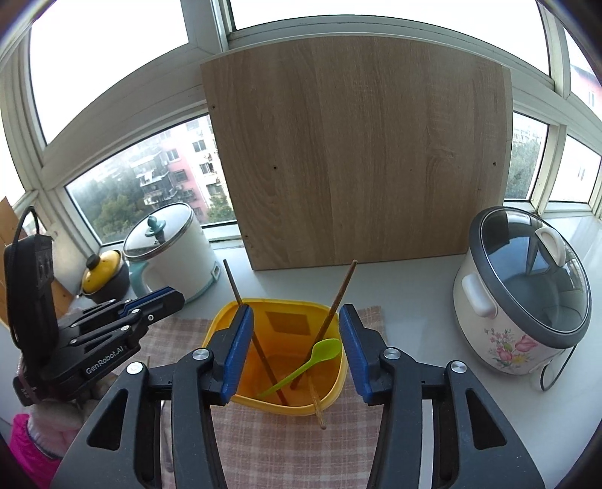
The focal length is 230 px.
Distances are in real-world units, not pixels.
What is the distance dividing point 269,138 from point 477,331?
0.41m

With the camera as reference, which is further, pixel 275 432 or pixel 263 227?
pixel 263 227

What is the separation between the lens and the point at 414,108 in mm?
270

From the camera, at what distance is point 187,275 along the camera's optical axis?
0.40m

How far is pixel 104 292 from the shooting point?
41.4 centimetres

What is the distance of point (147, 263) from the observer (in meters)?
0.34

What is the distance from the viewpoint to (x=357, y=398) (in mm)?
264

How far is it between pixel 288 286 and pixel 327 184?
0.20 metres

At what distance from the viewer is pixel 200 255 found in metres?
0.42

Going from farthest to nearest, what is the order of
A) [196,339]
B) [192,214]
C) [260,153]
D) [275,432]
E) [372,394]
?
[192,214] > [196,339] > [260,153] > [275,432] > [372,394]

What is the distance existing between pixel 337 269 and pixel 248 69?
0.39 m

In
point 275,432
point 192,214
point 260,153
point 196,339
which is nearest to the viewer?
point 275,432

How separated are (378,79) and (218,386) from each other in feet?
1.24

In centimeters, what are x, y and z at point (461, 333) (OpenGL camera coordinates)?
(27.0, -13.6, -29.0)

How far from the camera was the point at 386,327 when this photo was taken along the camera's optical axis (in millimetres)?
338

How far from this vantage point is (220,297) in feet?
1.44

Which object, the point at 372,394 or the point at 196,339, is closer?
the point at 372,394

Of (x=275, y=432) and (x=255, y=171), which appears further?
(x=255, y=171)

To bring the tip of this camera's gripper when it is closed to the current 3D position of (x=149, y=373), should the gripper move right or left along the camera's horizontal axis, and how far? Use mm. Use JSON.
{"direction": "left", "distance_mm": 56}

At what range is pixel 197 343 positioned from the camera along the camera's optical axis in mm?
362

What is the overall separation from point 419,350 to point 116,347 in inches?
14.60

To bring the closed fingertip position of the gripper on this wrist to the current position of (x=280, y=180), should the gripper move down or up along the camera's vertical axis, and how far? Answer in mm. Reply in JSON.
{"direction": "up", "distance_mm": 149}

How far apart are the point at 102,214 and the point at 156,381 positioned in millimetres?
782

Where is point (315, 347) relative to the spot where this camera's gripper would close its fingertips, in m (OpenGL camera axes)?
(0.018, -0.063, -0.092)

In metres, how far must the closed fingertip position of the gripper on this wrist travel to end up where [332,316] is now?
0.10

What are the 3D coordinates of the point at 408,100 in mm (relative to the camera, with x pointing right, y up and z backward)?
(169, 225, -265)

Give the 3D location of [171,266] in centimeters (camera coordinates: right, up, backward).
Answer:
(-22.2, -3.0, -36.8)
